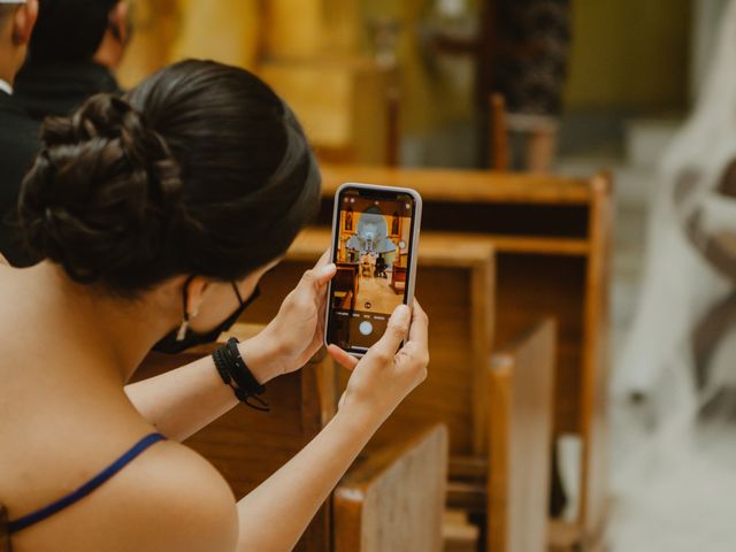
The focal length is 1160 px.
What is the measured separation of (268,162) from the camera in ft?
3.19

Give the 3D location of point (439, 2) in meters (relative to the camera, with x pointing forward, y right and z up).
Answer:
(9.12, 0.56, 2.15)

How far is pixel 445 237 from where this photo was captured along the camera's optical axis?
124 inches

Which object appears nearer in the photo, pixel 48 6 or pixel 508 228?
pixel 48 6

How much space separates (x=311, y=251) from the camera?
1.37 meters

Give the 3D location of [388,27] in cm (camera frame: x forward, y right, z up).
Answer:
(727, 13, 156)

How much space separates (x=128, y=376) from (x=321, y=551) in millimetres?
375

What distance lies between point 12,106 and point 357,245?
2.22 ft

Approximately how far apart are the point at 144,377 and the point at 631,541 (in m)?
2.48

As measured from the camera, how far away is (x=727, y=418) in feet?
13.9

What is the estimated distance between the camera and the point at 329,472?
3.52ft

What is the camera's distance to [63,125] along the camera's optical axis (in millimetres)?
969

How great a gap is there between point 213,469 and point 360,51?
6.68 m

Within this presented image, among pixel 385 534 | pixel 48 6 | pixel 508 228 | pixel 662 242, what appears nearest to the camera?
pixel 385 534

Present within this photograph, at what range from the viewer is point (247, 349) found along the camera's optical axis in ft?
3.92

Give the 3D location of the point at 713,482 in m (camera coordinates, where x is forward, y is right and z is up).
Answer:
(3.78, 1.13, -0.67)

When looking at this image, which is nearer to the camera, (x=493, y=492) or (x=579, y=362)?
(x=493, y=492)

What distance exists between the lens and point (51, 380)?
0.98 m

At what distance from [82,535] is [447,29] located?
27.2 feet

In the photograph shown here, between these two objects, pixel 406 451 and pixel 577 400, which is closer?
pixel 406 451

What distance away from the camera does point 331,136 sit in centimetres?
663

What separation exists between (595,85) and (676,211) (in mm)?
6302

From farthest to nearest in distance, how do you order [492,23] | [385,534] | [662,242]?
[492,23] → [662,242] → [385,534]
